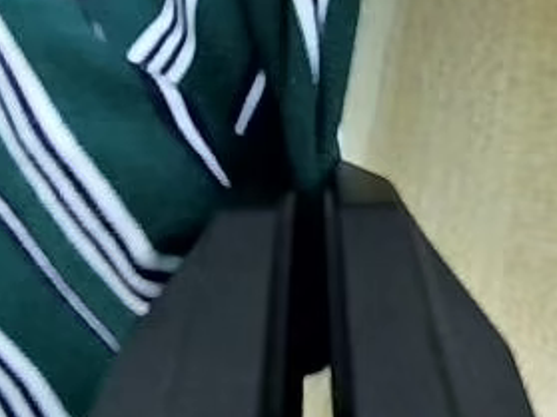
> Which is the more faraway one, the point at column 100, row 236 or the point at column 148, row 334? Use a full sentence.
Seen from the camera, of the point at column 100, row 236 and the point at column 148, row 334 the further one is the point at column 100, row 236.
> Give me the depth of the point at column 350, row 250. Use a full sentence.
From the viewpoint of this photo, the point at column 350, row 250 is 71 millimeters away.
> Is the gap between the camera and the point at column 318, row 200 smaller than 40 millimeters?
No.
